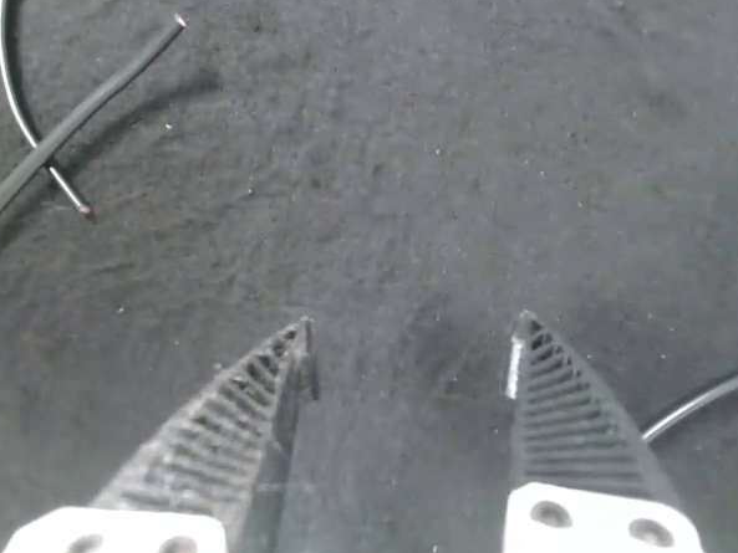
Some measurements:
In this image, the depth of the point at (261, 57) is roughly 17.7 cm.
Going straight from the point at (108, 300) to the point at (21, 374) covers 3.2 cm.
From the viewpoint of this photo, the point at (385, 255) is 16.6 cm away.
Measured from the camera, the point at (594, 109) is 17.0 cm away.
The 3D distance between the point at (385, 255) and the point at (594, 109) comes to 7.7 cm.
